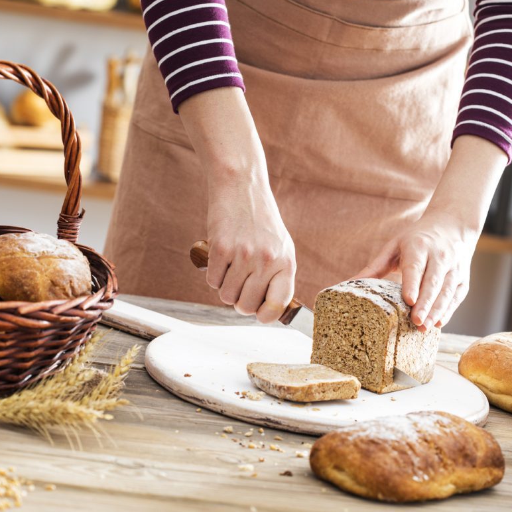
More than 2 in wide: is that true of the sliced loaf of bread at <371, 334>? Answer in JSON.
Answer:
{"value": true}
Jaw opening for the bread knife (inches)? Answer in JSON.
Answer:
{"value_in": 1.1}
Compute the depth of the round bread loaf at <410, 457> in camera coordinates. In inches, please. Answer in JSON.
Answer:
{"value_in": 38.7}
